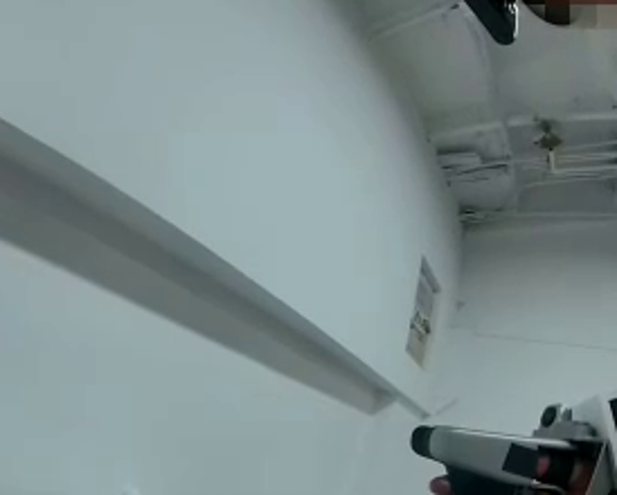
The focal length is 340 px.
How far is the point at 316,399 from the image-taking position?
134.3 cm

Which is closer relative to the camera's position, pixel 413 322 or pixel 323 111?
pixel 323 111

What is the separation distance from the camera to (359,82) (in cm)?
159.0

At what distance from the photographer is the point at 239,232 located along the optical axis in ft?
2.823

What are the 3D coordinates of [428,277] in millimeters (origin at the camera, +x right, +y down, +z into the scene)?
(749, 166, 2180)

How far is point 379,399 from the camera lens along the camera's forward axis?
1.852 metres

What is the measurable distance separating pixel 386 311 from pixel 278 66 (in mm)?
1067

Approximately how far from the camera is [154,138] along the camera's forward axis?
69.1 centimetres

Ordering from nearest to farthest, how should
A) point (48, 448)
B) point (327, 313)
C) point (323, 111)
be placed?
point (48, 448), point (327, 313), point (323, 111)

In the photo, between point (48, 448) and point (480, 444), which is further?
point (48, 448)

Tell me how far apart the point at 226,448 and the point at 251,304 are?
48.0 centimetres

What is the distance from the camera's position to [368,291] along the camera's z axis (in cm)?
142.5

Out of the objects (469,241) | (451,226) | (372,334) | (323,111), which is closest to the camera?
(323,111)

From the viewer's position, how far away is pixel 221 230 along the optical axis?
814mm

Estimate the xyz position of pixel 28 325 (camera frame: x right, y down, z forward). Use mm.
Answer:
(-567, 130, 529)

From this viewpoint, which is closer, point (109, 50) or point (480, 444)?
point (480, 444)

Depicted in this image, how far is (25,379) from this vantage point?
1.632ft

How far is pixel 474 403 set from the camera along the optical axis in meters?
2.214

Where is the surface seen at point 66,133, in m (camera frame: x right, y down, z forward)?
(-0.419, -0.238, 0.534)

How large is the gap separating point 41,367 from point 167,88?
0.691 meters

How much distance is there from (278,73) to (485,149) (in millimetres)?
1810

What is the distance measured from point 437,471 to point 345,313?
1465mm

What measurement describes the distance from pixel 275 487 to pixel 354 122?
1500mm
